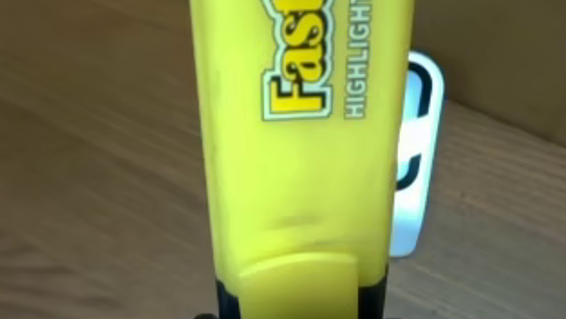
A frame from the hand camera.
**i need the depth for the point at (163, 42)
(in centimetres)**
51.3

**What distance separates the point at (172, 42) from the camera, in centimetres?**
51.2

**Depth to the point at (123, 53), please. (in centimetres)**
51.1

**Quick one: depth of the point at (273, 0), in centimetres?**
6.3

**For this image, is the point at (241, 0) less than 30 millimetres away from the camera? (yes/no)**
no

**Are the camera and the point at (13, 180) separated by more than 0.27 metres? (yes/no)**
yes

